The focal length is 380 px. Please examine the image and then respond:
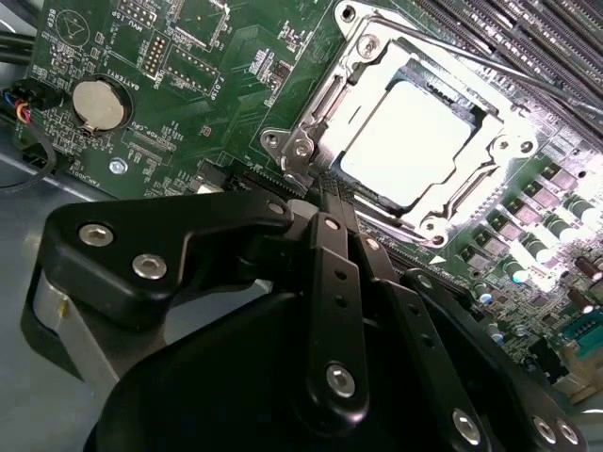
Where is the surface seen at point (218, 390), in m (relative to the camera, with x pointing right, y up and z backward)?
(-0.013, -0.027, -0.060)

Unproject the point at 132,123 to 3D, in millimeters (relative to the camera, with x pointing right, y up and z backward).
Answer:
(-70, 42, -156)

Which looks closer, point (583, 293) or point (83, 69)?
point (83, 69)

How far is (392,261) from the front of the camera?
18.6 centimetres

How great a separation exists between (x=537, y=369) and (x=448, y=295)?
15.4cm

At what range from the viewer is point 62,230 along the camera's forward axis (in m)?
0.069

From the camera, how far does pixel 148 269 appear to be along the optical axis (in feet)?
0.233

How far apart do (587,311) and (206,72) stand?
217 millimetres

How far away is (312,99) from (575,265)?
15.8 cm

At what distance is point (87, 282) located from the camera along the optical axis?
0.221ft

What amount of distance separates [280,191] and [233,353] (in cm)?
10.7

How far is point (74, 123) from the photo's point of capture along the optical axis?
15.6 cm

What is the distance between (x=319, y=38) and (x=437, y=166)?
7.0cm

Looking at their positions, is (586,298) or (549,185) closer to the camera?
(549,185)

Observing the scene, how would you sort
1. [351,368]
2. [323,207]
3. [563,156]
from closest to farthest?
[351,368] → [323,207] → [563,156]

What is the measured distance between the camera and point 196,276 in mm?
95

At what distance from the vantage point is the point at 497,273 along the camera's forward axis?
0.634ft

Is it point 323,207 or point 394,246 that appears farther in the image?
point 394,246

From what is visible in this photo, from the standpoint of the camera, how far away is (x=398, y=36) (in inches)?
5.34

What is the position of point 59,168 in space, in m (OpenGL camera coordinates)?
(-0.103, 0.024, -0.159)

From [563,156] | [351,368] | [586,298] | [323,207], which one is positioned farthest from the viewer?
[586,298]

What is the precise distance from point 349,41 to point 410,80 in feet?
0.091

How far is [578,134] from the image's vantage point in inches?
6.13
